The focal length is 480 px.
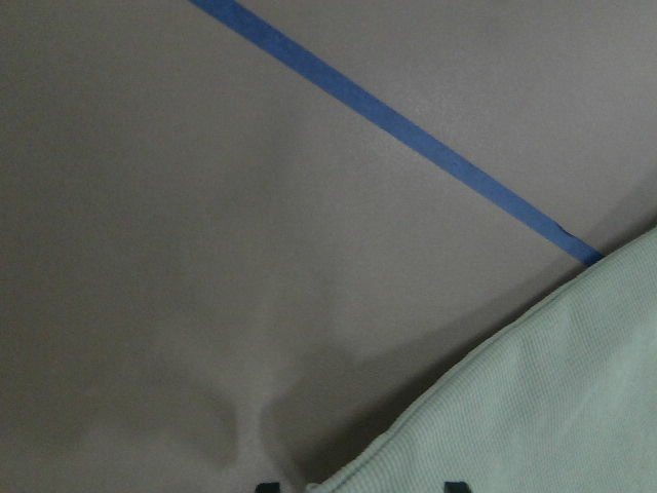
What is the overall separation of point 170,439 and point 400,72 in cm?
16.4

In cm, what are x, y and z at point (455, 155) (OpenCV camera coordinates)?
(5.5, -4.1, 20.8)

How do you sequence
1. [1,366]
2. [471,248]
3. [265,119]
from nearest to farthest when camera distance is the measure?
[1,366] → [265,119] → [471,248]

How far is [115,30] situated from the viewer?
0.155 metres

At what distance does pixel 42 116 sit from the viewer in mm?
147

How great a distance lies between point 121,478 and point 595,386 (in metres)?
0.213

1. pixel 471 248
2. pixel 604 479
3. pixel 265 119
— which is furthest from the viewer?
pixel 604 479

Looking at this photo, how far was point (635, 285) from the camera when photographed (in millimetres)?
247

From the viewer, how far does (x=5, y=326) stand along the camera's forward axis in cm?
14.2

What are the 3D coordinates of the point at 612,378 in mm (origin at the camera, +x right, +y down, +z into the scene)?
(142, 65, 238)

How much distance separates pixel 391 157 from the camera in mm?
196

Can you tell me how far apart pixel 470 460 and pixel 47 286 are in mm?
176

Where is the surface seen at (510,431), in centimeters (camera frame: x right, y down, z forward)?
(8.1, 8.2, 21.3)

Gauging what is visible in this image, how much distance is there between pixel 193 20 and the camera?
0.534 ft

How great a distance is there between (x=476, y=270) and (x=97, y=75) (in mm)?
165

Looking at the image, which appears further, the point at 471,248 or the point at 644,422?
the point at 644,422

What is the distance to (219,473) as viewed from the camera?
167 millimetres

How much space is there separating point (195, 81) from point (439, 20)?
111 millimetres

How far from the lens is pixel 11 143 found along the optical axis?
14.4 cm

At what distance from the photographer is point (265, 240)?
0.174 meters

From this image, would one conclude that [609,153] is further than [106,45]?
Yes

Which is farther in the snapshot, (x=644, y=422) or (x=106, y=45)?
(x=644, y=422)
